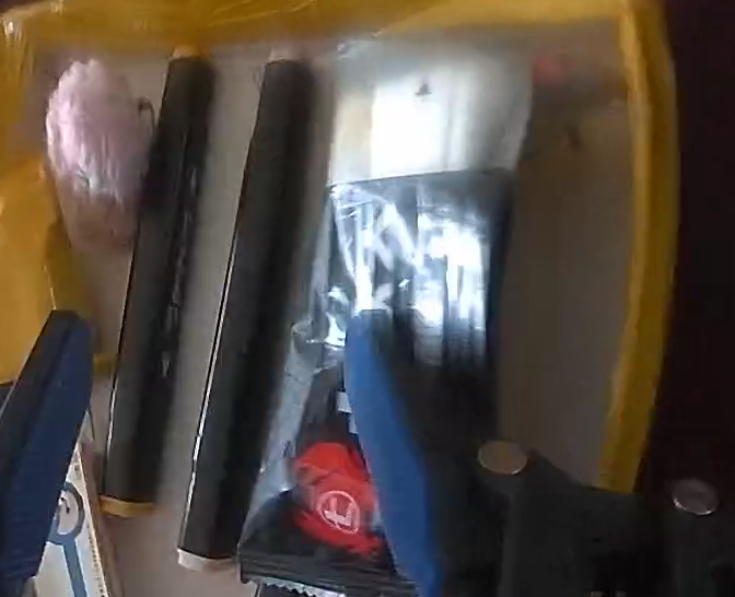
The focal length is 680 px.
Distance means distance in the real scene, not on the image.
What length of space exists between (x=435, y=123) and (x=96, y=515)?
0.137 meters

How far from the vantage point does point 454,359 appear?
4.52 inches

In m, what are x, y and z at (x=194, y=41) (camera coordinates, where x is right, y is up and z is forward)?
(-0.054, 0.081, 0.197)

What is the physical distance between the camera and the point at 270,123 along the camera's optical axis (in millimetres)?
180

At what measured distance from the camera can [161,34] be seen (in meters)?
0.195

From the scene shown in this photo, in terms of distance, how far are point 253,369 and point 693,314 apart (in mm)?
109

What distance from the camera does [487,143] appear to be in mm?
118

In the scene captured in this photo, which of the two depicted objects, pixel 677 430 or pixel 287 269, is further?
pixel 287 269

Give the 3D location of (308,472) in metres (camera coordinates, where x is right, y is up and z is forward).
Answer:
(-0.010, -0.033, 0.125)

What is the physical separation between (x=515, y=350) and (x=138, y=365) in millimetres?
104

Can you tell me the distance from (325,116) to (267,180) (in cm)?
2.4

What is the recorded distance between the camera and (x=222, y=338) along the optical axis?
17.3cm

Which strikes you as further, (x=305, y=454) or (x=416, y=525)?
(x=305, y=454)

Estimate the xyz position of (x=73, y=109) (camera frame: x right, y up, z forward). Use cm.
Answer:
(-8.1, 5.1, 16.8)

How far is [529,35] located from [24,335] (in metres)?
0.158

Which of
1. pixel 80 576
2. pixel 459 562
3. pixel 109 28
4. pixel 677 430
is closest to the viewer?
pixel 459 562

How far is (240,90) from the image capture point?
19.3cm

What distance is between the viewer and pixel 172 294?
0.188 meters

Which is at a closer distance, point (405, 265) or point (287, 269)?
point (405, 265)

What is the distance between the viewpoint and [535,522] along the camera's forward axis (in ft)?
0.250

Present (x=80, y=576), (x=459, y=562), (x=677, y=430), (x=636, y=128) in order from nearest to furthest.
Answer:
(x=459, y=562)
(x=636, y=128)
(x=677, y=430)
(x=80, y=576)

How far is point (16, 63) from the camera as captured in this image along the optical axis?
20.8 cm

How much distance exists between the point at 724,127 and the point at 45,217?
0.613ft
